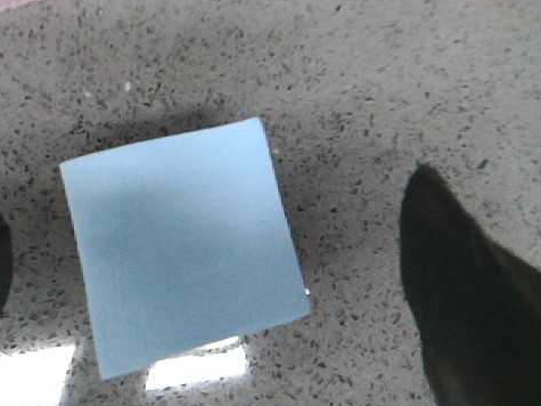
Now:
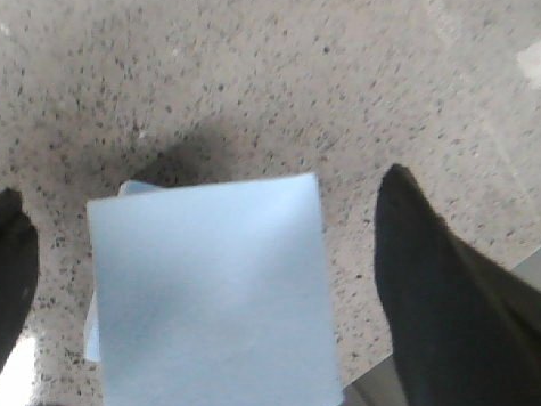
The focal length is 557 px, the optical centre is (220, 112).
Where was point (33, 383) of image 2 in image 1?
out of view
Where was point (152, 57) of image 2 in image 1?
hidden
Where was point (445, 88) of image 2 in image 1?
out of view
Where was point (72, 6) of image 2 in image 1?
hidden
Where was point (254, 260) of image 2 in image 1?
moved
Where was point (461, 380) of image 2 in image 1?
on the gripper
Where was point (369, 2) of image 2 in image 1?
out of view
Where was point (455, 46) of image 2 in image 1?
out of view
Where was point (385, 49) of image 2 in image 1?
out of view
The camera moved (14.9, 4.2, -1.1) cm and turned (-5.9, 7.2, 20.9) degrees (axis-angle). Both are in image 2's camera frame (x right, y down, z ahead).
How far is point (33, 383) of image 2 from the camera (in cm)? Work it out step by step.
Same point in image 1: out of view, so can't triangulate
Depth by eye: about 23.1 cm
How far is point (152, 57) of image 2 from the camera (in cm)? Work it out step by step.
Same point in image 1: hidden, so can't triangulate
Depth by eye: about 26.2 cm
